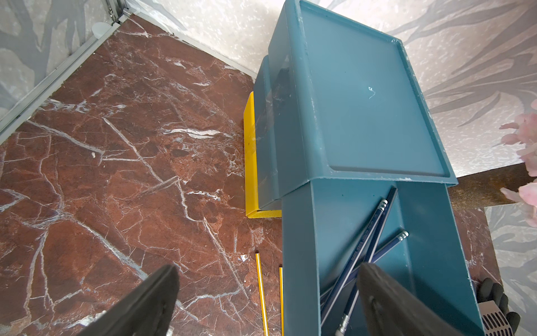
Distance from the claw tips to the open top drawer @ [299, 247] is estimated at 3 in.
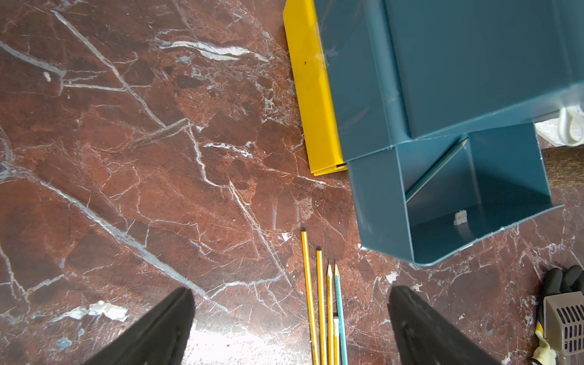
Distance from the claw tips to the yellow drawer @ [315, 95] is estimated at 7 in.
